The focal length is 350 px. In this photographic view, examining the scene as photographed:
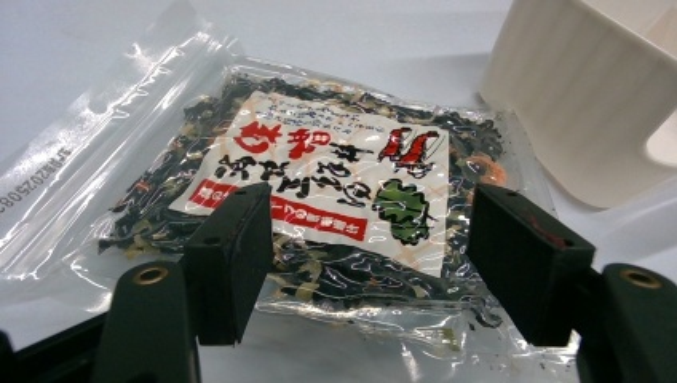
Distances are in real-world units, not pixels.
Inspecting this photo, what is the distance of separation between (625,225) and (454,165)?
0.127 metres

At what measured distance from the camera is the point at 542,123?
8.71 inches

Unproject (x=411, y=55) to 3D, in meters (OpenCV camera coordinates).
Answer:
(0.062, -0.118, 0.297)

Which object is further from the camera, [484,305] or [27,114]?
[27,114]

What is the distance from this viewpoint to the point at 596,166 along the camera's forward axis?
196 mm

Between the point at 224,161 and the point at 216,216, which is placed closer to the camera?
the point at 216,216

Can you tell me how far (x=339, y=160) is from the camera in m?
0.175

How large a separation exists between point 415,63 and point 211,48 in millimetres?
161

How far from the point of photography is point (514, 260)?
0.266ft

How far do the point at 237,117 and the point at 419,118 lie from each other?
0.354ft

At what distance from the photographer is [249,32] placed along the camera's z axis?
0.274 meters

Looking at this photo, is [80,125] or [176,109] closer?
[80,125]

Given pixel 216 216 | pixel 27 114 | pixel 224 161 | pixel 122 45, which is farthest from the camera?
pixel 122 45

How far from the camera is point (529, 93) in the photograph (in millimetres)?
225

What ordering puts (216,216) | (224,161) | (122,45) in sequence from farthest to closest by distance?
(122,45) → (224,161) → (216,216)

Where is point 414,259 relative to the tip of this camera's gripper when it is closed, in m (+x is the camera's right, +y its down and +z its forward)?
(0.021, 0.020, 0.027)

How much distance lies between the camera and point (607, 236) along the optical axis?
0.207m

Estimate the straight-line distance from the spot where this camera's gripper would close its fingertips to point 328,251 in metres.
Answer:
0.034

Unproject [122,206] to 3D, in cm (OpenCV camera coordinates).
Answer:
(-9.6, 0.7, 15.3)

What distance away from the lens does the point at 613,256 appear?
19.9 centimetres

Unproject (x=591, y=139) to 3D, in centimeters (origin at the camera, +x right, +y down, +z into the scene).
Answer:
(14.3, -2.9, 19.4)

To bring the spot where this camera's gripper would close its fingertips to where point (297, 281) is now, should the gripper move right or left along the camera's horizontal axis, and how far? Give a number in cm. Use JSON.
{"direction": "left", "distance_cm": 2.5}

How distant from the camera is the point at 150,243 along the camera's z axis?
0.460 feet

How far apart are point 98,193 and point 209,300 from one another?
4.83 inches

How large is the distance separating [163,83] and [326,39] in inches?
5.56

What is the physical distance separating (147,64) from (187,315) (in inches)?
7.91

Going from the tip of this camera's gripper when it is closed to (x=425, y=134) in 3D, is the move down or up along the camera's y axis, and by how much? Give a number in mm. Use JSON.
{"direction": "up", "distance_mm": 40}
